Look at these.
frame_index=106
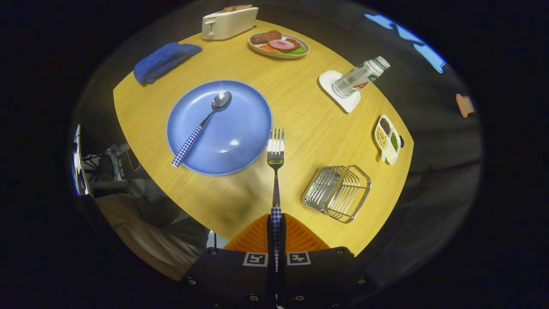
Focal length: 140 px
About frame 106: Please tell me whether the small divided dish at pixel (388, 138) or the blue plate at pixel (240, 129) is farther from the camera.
the small divided dish

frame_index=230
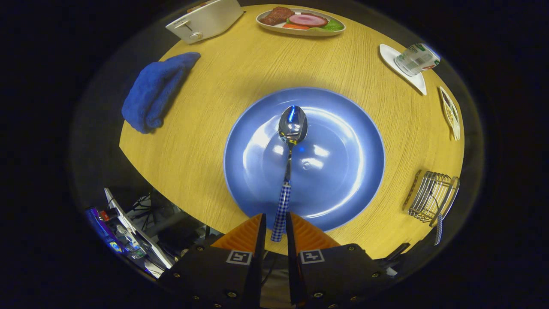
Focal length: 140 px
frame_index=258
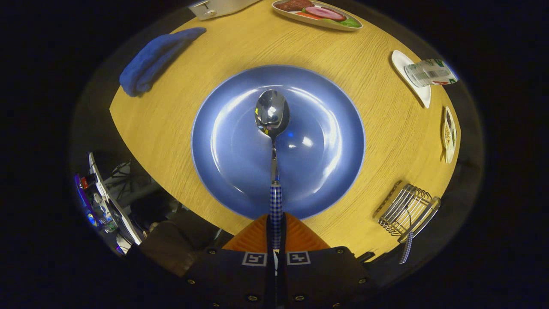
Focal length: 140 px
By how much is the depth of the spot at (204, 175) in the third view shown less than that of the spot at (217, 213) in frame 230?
53 millimetres

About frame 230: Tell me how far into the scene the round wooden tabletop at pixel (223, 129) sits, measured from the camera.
around 191 millimetres

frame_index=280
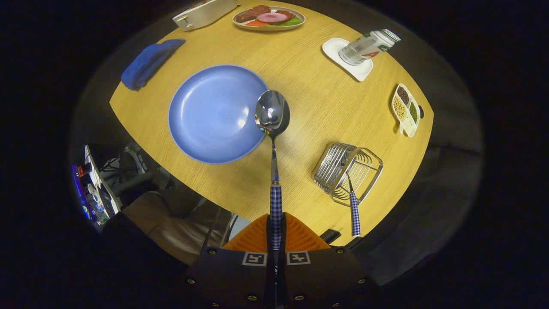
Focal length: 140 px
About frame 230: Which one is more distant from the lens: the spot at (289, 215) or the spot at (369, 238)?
the spot at (369, 238)

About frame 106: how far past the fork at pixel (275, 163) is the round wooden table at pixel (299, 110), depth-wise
around 133 millimetres

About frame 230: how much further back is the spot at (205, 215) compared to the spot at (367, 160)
around 46 millimetres

